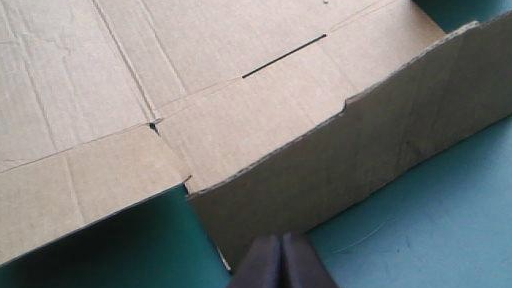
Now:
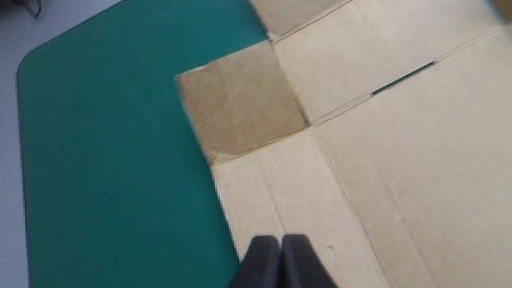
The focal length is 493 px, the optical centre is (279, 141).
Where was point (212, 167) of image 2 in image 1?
out of view
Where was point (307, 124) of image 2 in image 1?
out of view
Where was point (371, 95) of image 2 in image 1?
out of view
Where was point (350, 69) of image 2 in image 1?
out of view
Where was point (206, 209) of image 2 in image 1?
out of view
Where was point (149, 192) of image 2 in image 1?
out of view
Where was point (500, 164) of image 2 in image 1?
out of view
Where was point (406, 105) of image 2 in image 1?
out of view
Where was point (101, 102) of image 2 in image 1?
out of view
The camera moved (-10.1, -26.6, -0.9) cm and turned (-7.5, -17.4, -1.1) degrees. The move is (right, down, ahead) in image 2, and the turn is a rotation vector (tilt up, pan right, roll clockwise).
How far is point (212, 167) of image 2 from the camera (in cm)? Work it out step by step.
Same point in image 1: out of view, so can't triangulate
Depth by eye ≈ 45.3 cm
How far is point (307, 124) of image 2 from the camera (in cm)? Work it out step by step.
Same point in image 1: out of view, so can't triangulate
Depth by eye ≈ 43.4 cm
